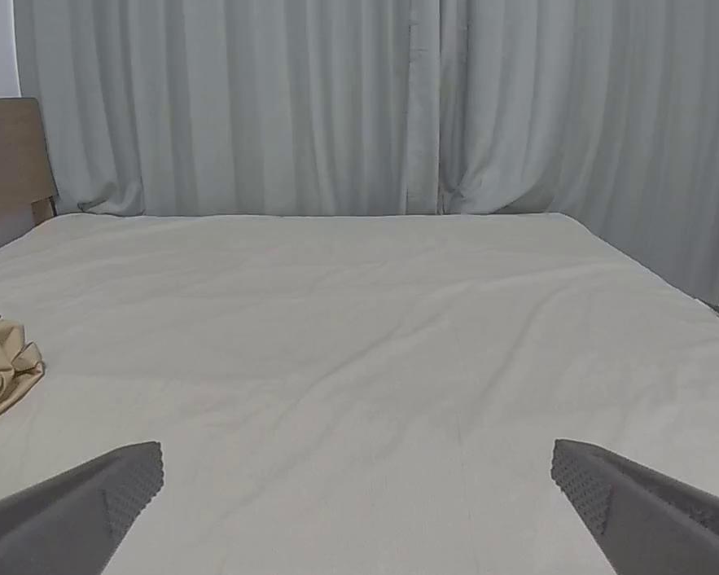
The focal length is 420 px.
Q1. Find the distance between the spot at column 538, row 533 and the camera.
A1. 362 millimeters

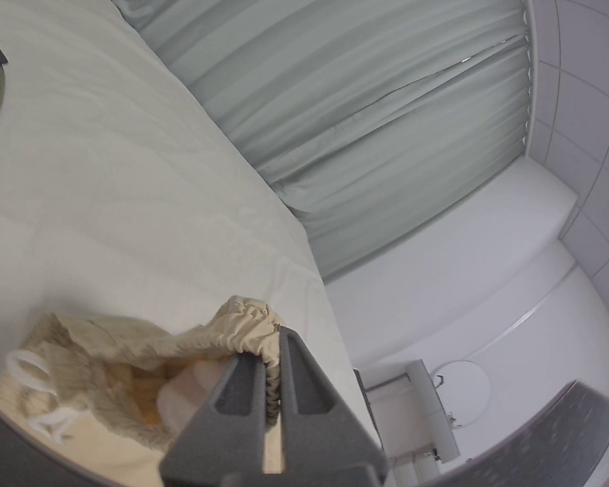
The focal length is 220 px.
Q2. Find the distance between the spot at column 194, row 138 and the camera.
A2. 627 millimeters

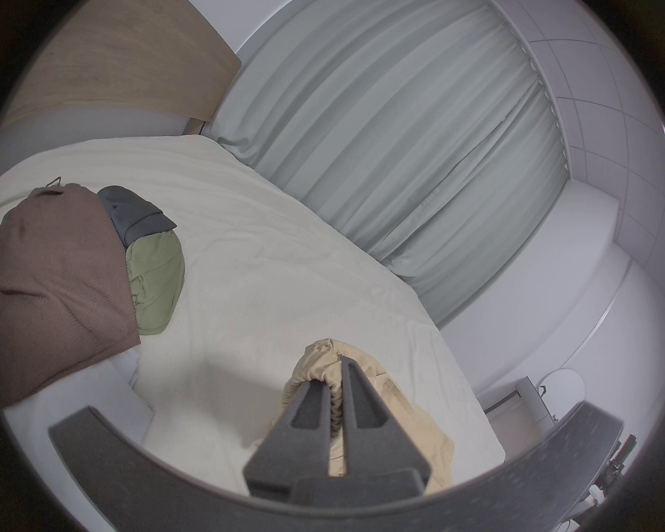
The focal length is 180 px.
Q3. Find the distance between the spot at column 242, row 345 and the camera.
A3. 228 millimeters

